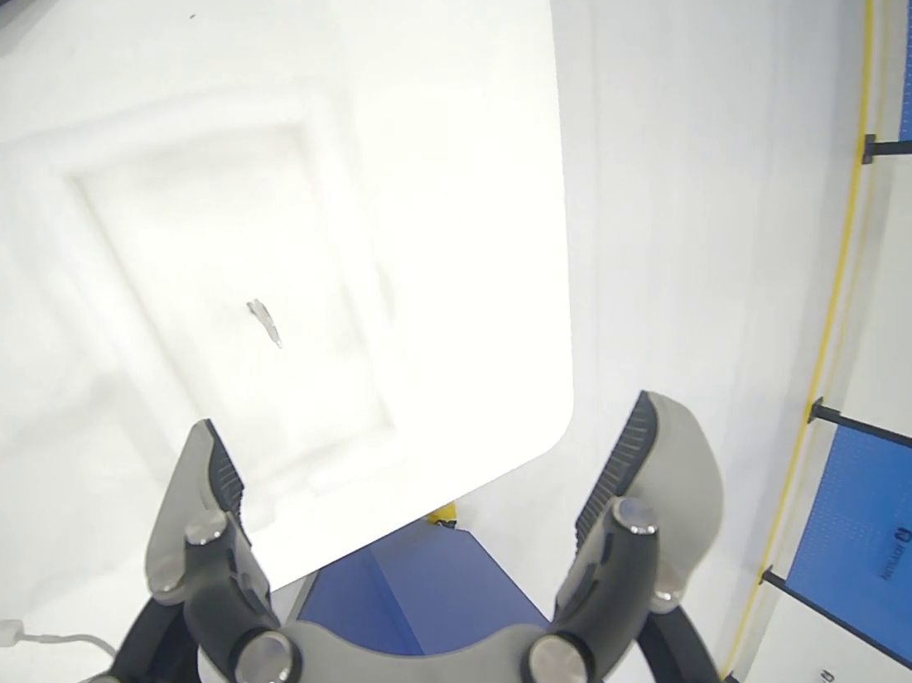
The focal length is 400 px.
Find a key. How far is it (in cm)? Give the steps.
Location: (267, 319)
Endpoints: (251, 301), (281, 340)
Apparent span = sqrt((281 - 251)^2 + (340 - 301)^2) = 49 px
Physical span: about 3.4 cm
Distance = focal length * physical span / apparent span = 400 * 3.4 / 49 = 27.8 cm
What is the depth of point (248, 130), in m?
0.239
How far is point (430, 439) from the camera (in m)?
0.384
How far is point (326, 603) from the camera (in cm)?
101.8
